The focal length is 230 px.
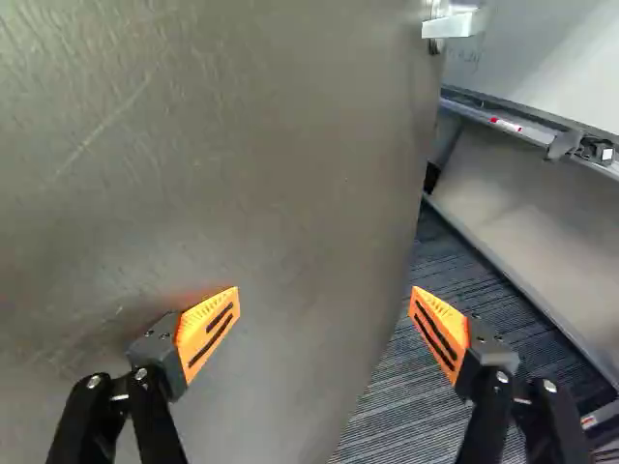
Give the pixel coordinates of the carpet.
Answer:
[382, 425]

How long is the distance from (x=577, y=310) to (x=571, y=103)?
0.72 meters

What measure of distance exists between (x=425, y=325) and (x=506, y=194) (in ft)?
3.99

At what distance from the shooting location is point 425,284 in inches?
45.35

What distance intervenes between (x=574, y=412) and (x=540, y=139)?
90.0 cm

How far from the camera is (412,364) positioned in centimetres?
91.1

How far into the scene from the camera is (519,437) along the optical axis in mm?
717

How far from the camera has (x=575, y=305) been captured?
2.734 feet

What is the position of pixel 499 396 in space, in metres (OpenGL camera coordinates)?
(0.076, -0.065, -0.094)

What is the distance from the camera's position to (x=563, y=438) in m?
0.08

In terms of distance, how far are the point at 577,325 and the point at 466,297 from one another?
1.230 ft

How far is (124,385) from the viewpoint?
0.335 ft

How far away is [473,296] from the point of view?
1.08 metres

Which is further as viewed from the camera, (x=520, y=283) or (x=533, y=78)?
(x=520, y=283)

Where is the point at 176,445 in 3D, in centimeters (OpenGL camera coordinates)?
(-5.0, -7.2, -7.9)

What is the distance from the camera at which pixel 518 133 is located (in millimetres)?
731

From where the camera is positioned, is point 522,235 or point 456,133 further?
point 456,133

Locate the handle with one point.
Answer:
[455, 24]

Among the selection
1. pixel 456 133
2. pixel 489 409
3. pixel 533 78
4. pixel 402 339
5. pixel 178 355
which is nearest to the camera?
pixel 489 409
